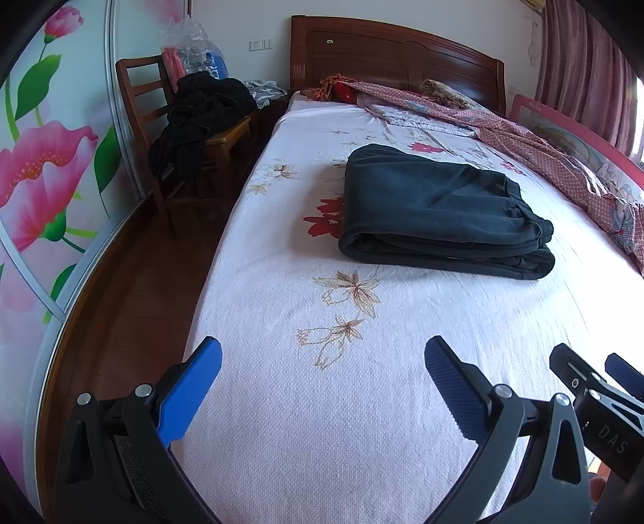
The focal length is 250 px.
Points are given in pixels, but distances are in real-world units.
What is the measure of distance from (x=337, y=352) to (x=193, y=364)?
0.114 meters

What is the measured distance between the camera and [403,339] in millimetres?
184

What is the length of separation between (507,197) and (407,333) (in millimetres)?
247

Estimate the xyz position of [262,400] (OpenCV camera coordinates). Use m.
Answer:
(-0.041, 0.089, 0.150)

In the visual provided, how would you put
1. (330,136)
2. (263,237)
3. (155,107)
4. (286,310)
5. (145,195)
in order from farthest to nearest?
(145,195) → (155,107) → (330,136) → (263,237) → (286,310)

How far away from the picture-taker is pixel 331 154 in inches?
17.93

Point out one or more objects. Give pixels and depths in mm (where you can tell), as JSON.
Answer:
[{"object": "wooden headboard", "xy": [395, 53]}, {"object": "pale floral bed sheet", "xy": [322, 403], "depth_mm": 150}, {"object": "wooden floor", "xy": [133, 306], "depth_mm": 773}, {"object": "chair", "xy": [142, 118], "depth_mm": 602}]

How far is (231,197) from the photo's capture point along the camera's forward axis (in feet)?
2.767

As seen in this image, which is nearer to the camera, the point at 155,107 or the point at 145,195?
the point at 155,107

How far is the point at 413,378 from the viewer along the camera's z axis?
16.1 centimetres

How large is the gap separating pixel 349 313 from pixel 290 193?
204 millimetres

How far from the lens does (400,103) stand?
36.93 inches

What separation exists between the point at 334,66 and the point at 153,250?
5.158 ft

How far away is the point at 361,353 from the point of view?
17.6cm

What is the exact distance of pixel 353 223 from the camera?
0.222 metres

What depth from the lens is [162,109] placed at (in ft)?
2.228

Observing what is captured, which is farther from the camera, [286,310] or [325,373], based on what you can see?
[286,310]

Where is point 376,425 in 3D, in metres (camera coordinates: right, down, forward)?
(0.036, 0.102, 0.139)
